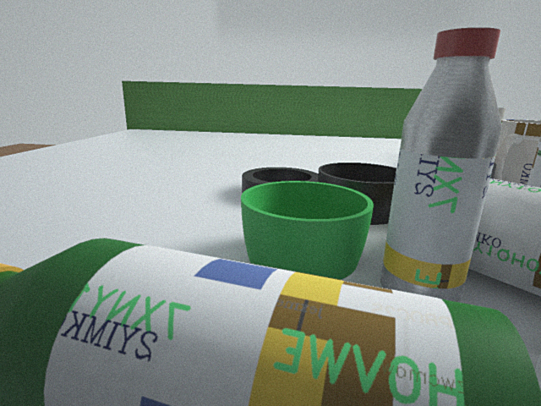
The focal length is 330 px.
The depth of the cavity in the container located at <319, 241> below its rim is 5 centimeters.
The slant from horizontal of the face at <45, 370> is 68°.
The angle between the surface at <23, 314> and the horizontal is 47°.
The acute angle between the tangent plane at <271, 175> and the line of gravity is 0°.
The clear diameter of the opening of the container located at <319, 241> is 9 centimeters.
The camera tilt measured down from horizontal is 18°.
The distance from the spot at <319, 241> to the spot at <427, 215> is 7 centimeters.
